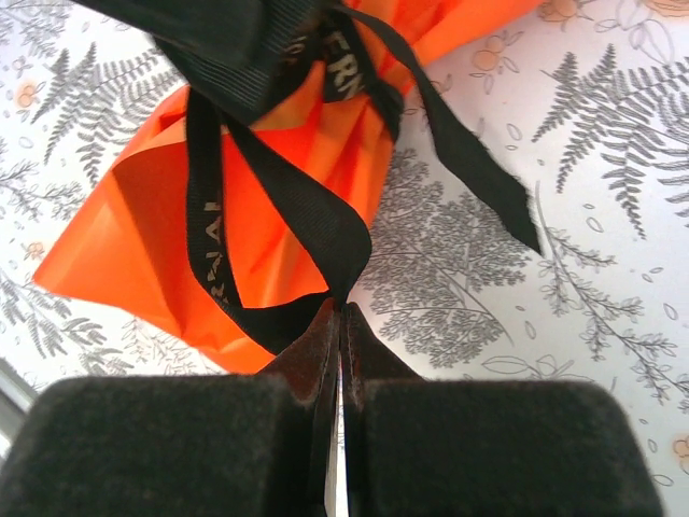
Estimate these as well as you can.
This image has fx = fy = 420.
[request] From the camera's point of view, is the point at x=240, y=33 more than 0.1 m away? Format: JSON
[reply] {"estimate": false}
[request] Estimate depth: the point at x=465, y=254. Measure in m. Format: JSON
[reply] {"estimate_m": 0.210}
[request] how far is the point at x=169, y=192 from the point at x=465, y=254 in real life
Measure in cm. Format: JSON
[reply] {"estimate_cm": 13.9}
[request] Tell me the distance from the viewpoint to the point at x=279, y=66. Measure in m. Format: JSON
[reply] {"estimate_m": 0.091}
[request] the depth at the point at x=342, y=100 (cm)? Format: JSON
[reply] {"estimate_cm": 16.7}
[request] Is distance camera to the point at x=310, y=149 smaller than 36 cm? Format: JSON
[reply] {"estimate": true}
